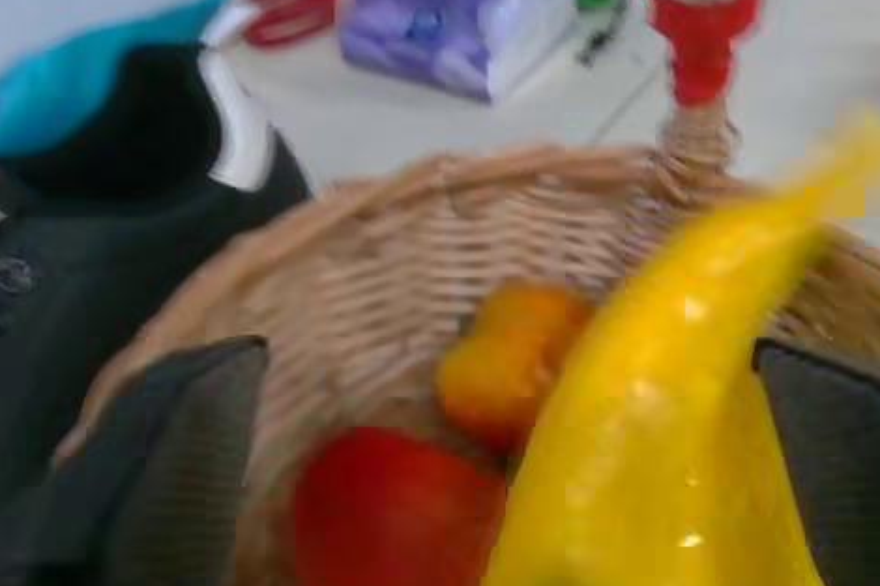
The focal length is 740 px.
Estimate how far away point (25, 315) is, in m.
0.235
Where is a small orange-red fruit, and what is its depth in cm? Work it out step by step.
Position in the image: (508, 367)
Edges: (465, 432), (547, 283)
Size in pixels = √((547 - 465)² + (432 - 283)²) = 170 px
Real size ≈ 5.6 cm
Depth = focal length · real size / size in pixels = 740 · 5.6 / 170 = 24.4 cm
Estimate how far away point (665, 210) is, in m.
0.213
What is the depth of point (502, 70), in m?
0.425
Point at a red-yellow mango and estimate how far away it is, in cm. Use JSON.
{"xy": [390, 542], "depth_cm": 19.1}
